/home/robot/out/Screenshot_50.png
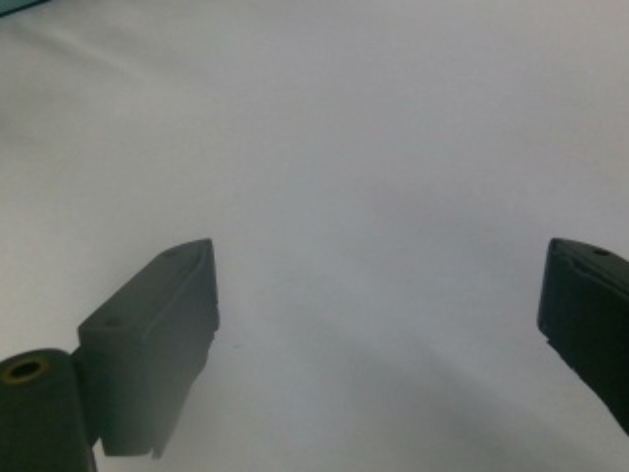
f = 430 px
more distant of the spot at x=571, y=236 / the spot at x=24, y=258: the spot at x=24, y=258
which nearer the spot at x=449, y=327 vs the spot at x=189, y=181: the spot at x=449, y=327
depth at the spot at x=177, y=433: 13.2 cm
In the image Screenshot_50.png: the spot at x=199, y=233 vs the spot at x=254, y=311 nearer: the spot at x=254, y=311
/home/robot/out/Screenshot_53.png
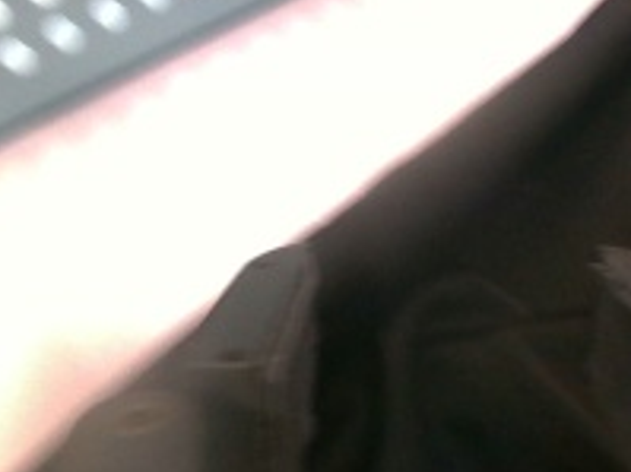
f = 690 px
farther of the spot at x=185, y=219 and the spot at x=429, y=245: the spot at x=185, y=219
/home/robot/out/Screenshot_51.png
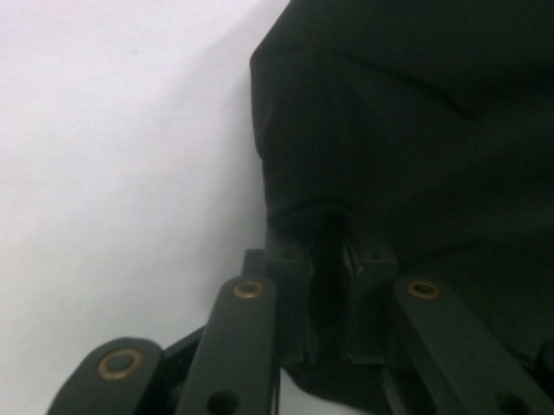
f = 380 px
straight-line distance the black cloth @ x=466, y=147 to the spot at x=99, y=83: 10.3 cm
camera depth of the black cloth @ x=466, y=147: 10.6 cm
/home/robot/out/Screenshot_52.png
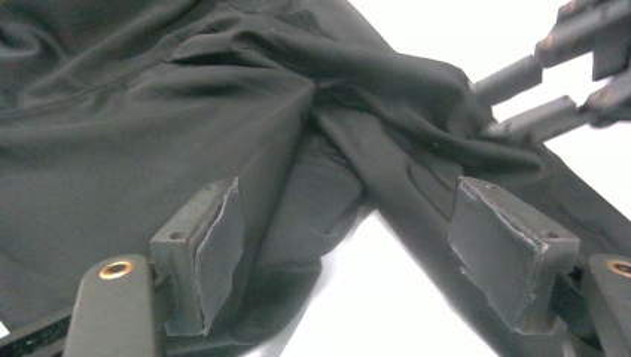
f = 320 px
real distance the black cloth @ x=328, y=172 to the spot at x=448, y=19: 24.1 cm
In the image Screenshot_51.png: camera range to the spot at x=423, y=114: 10.3 cm
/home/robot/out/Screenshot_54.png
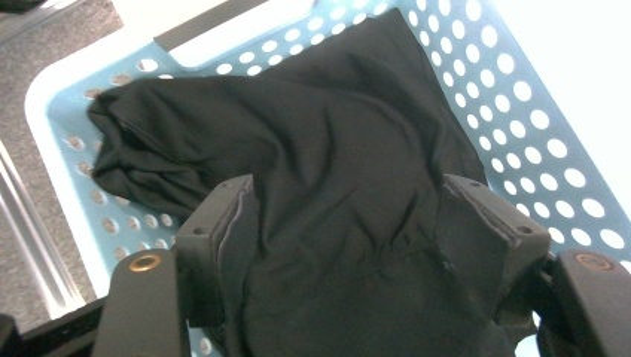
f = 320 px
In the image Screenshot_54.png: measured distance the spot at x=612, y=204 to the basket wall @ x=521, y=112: 5.4 cm
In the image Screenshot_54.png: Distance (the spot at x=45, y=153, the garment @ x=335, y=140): 15.1 cm
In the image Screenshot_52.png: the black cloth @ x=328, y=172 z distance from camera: 16.7 cm
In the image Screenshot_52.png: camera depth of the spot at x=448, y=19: 31.0 cm
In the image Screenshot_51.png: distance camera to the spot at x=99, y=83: 10.1 cm
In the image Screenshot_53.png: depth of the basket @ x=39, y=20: 20.9 cm
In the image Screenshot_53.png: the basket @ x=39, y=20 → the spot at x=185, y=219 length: 7.3 cm
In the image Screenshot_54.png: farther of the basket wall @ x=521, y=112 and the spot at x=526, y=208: the spot at x=526, y=208
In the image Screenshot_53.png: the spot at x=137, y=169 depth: 21.1 cm
